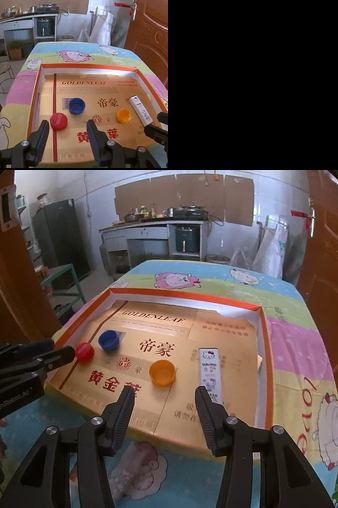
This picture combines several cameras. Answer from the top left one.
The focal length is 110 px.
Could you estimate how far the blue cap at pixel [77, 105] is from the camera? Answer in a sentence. From the viewpoint of this photo, the blue cap at pixel [77, 105] is 19.8 centimeters away.
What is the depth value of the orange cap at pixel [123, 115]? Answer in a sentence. The camera's distance to the orange cap at pixel [123, 115] comes out to 18.8 centimeters.
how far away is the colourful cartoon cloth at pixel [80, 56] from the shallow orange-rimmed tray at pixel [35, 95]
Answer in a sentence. The 3D distance between the shallow orange-rimmed tray at pixel [35, 95] and the colourful cartoon cloth at pixel [80, 56] comes to 25.4 centimeters.
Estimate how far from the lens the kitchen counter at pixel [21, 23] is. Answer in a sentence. From the lens, the kitchen counter at pixel [21, 23] is about 116.7 centimeters away.
